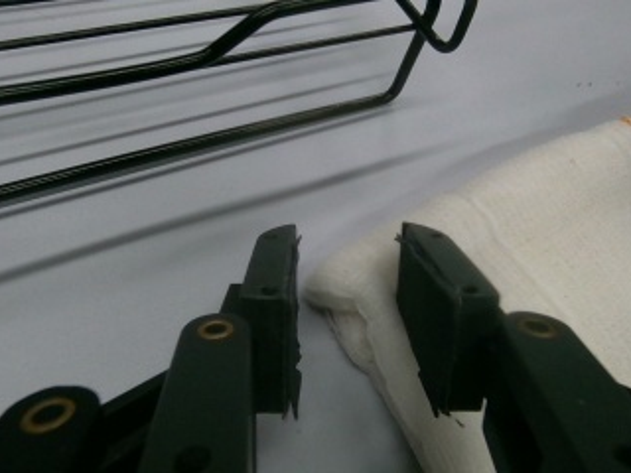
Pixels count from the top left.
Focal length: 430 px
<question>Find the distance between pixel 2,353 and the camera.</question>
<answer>Estimated at 9.8 centimeters.</answer>
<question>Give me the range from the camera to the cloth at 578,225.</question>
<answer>The cloth at 578,225 sits about 12.2 centimeters away.</answer>
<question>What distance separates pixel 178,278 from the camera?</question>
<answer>The camera is 11.4 centimeters from pixel 178,278.</answer>
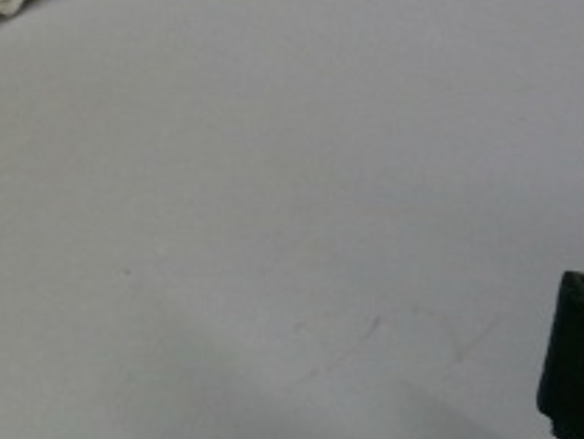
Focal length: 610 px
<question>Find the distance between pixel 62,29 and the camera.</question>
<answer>Estimated at 25.3 centimeters.</answer>
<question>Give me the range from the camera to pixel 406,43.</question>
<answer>Pixel 406,43 sits about 21.6 centimeters away.</answer>
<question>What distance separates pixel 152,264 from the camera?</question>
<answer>The camera is 16.0 centimeters from pixel 152,264.</answer>
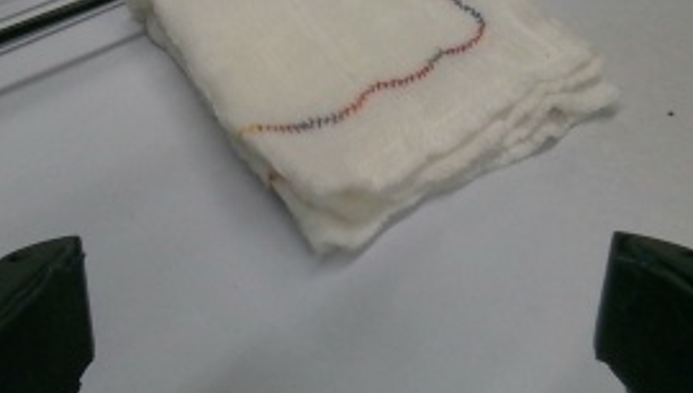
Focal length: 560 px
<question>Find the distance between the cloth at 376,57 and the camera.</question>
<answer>Estimated at 19.6 centimeters.</answer>
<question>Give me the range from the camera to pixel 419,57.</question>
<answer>Pixel 419,57 sits about 20.0 centimeters away.</answer>
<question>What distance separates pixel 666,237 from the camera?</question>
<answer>The camera is 18.8 centimeters from pixel 666,237.</answer>
